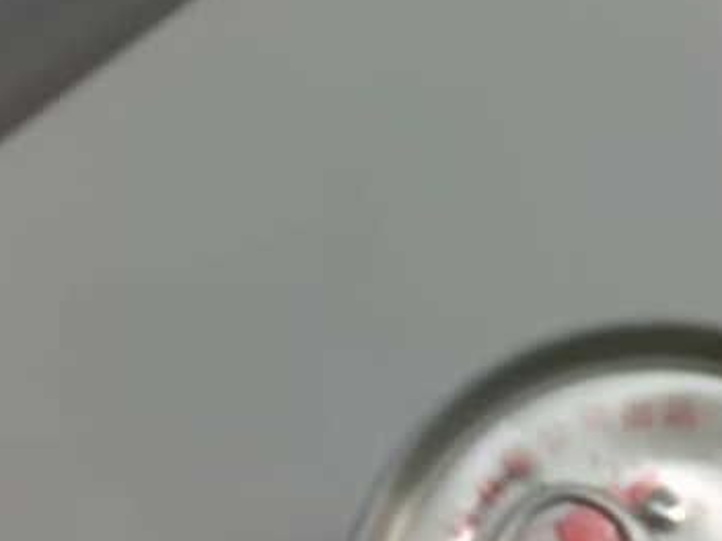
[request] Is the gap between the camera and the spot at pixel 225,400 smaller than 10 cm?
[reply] no
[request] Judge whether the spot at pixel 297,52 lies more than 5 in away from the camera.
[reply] yes
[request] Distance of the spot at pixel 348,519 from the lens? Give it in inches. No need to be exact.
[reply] roughly 8 in
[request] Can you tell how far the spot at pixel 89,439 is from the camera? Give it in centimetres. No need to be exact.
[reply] roughly 23 cm
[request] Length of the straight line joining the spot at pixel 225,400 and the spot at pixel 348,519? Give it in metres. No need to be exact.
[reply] roughly 0.03 m
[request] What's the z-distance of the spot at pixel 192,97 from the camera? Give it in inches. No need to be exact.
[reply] roughly 10 in
